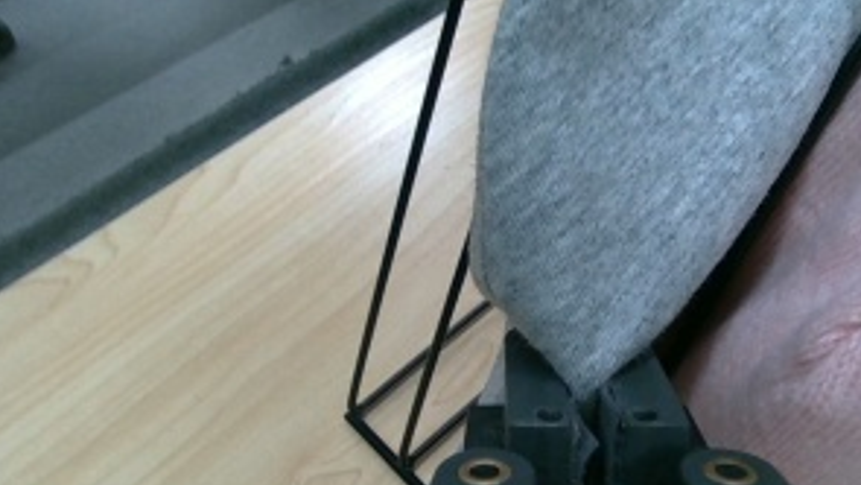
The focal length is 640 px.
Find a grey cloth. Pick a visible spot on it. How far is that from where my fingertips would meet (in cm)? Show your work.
Where the fingertips would meet: at (560, 378), depth ≈ 11.4 cm
Grey cloth: at (658, 83), depth ≈ 7.9 cm
Forward = object depth − fingertip depth = 7.9 − 11.4 = -3.5 cm
Right of the fingertips ≈ 1.0 cm
Down from the fingertips ≈ -3.9 cm
Total distance = √(forward² + right² + down²) = √((-3.5)² + 1.0² + (-3.9)²) = 5.3 cm
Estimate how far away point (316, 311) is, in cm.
27.6
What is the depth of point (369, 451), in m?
0.241
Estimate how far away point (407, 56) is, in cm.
37.1
